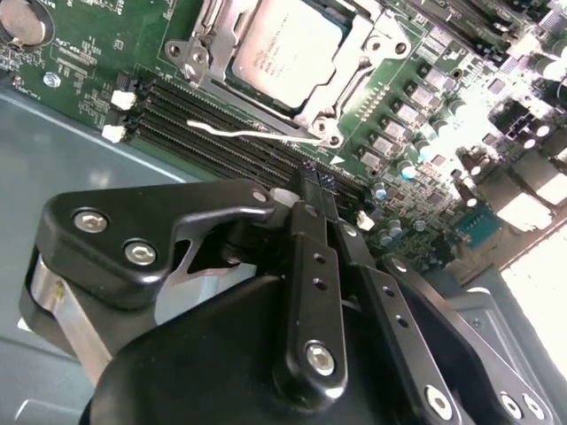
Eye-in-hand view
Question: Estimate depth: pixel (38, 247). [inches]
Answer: 2.8 inches

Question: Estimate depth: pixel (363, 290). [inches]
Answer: 3.6 inches

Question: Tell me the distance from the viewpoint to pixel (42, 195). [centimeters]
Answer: 15.3 centimeters

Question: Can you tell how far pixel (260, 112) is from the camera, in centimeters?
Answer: 18.6 centimeters

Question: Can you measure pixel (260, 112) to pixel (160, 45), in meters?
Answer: 0.058 meters

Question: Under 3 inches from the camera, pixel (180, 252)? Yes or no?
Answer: no

